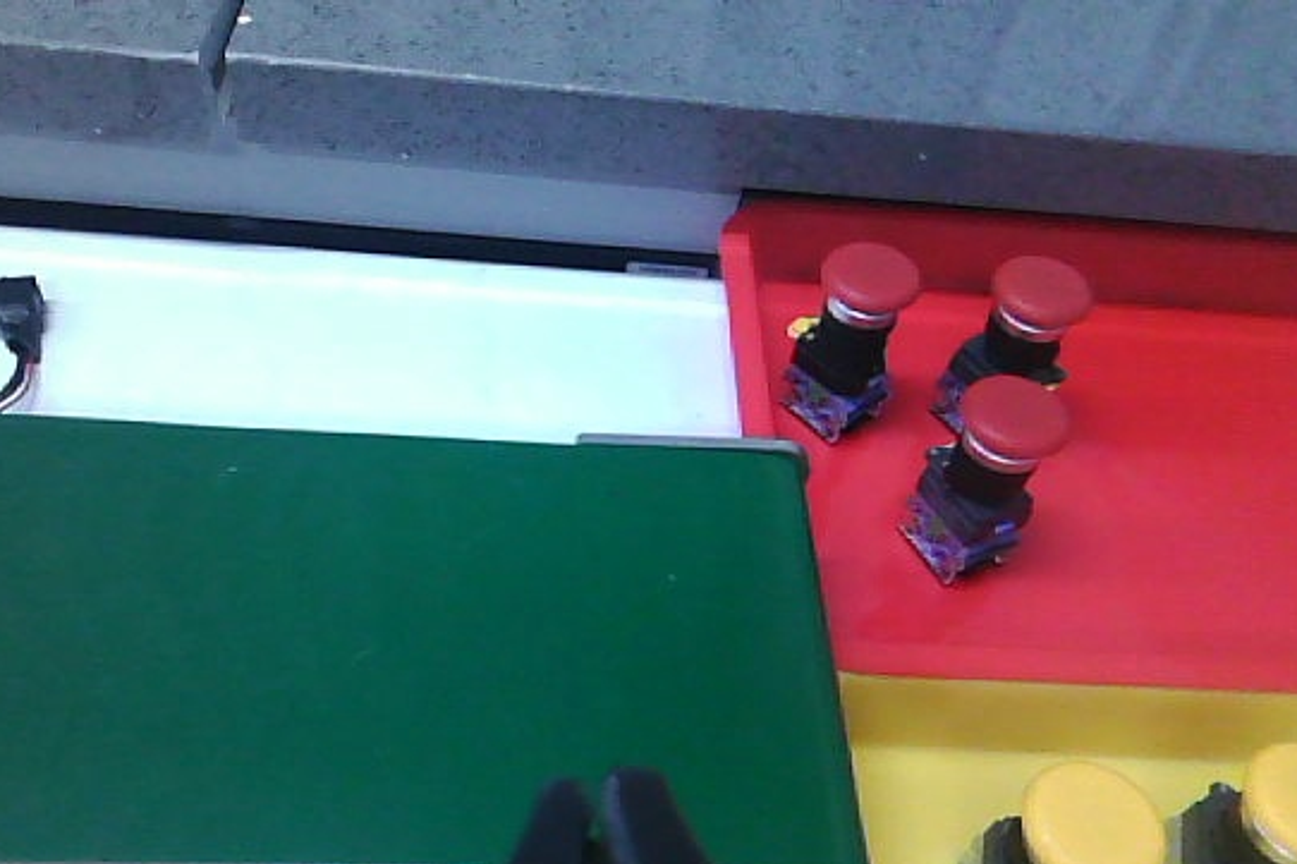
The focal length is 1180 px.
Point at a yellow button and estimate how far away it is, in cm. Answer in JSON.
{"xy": [1092, 826], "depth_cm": 31.1}
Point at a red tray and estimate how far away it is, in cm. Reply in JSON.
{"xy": [1192, 551], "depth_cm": 47.3}
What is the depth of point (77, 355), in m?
0.491
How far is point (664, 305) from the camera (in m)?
0.546
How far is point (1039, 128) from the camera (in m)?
0.487
